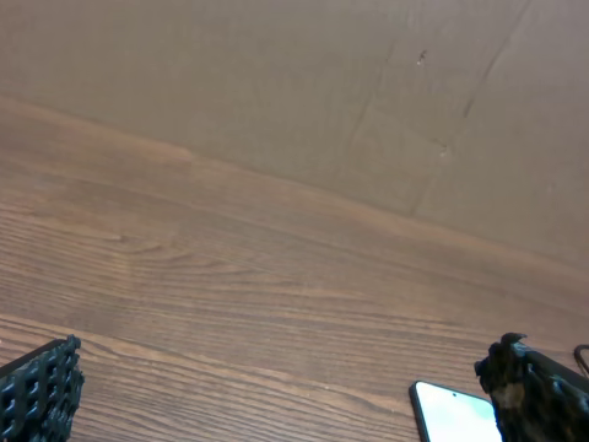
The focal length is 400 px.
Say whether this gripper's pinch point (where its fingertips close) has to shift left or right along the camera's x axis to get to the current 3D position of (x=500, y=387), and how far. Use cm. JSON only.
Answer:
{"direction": "right", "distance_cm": 5.1}

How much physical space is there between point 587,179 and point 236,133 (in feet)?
1.865

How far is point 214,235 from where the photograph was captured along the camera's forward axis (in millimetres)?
431

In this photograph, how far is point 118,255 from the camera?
35.1 centimetres

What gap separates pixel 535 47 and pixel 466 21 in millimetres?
107

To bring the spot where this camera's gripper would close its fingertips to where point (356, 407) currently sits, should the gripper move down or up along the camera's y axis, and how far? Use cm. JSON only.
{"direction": "down", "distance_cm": 10.8}

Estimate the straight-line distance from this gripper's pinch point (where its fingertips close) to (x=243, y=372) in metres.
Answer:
0.217

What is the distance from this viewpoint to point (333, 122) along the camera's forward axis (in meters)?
0.599

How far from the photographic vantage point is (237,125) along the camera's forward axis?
1.941ft

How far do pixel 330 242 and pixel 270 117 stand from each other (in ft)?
0.704

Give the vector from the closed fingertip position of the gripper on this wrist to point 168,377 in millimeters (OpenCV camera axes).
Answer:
(-80, 74, 175)

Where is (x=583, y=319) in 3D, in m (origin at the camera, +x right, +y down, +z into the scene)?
(0.396, 0.136, 0.567)

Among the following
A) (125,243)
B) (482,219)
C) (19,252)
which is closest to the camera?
(19,252)

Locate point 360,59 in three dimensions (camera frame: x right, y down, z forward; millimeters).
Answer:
(90, -224, 559)

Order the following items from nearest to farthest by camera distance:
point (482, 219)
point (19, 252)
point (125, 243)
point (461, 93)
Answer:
point (19, 252), point (125, 243), point (461, 93), point (482, 219)

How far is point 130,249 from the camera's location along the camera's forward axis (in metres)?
0.365

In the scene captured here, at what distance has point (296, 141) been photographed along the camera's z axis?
609mm

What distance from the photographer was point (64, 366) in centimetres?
8.4

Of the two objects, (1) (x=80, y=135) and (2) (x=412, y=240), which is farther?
(2) (x=412, y=240)

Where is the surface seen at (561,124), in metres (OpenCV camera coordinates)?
(0.400, -0.145, 0.620)

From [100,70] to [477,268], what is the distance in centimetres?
60.9

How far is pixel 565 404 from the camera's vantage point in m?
0.070

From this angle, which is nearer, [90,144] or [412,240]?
[90,144]

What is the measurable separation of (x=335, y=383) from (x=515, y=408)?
25.1 cm

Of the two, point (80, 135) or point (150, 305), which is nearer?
point (150, 305)

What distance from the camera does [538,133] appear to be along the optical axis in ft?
2.051

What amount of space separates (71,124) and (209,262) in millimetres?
322
